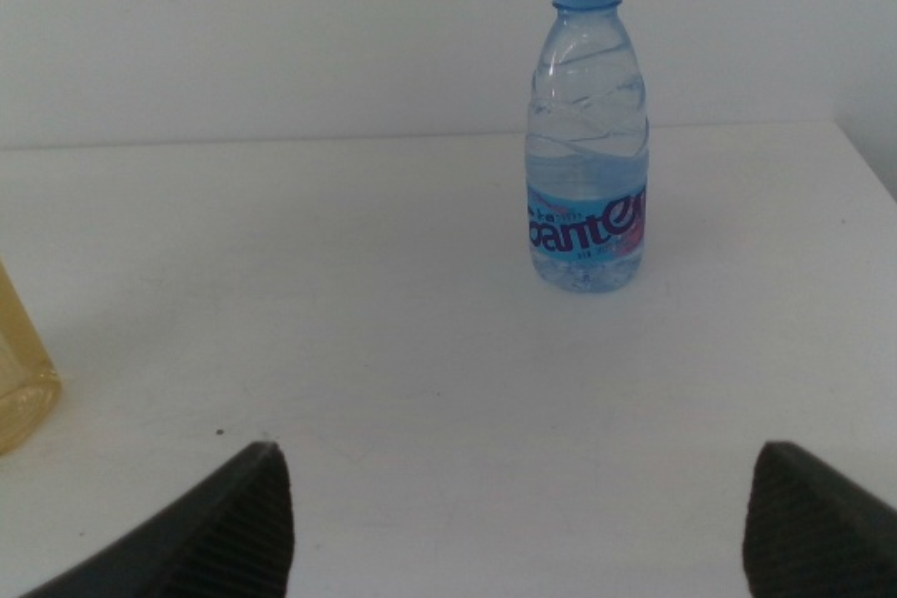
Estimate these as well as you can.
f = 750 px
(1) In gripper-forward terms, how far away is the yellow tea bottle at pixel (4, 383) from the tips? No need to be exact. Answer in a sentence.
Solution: Depth-wise, along the approach, the yellow tea bottle at pixel (4, 383) lies in front of the fingers by 21 cm.
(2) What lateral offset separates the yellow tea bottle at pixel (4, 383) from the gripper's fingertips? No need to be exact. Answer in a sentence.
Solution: Compared with the fingertips, the yellow tea bottle at pixel (4, 383) sits off to the side by 22 cm to the left.
